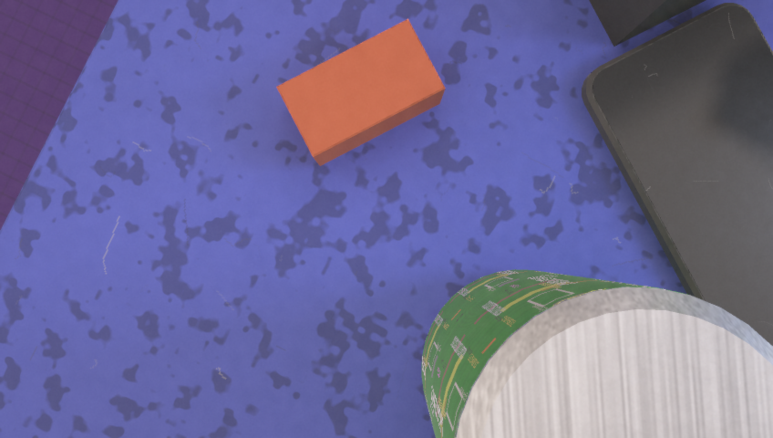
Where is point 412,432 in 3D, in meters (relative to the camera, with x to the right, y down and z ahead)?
(0.010, 0.080, 0.219)

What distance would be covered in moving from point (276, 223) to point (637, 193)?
13.7 centimetres

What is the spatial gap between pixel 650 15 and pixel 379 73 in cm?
9.5

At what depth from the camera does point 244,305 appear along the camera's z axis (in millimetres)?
222

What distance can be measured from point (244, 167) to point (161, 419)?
10.0 centimetres

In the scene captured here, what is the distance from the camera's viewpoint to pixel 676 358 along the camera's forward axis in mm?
112

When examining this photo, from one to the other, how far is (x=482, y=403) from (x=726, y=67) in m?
0.178

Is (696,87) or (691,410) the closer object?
(691,410)

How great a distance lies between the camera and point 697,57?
218 millimetres

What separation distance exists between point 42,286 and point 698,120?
10.08 inches

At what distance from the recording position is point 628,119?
0.712 feet

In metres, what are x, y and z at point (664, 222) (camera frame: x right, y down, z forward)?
(0.103, 0.001, 0.215)

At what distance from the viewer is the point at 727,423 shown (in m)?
0.111

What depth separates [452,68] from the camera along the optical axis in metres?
0.226

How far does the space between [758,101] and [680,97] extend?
0.096ft

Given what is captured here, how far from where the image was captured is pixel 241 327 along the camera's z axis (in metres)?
0.221

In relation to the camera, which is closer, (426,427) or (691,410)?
(691,410)

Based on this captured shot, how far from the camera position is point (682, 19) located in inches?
8.96

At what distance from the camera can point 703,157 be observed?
8.52 inches

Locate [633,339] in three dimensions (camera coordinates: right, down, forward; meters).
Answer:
(0.048, 0.023, 0.112)

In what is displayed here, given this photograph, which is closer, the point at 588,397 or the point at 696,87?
the point at 588,397
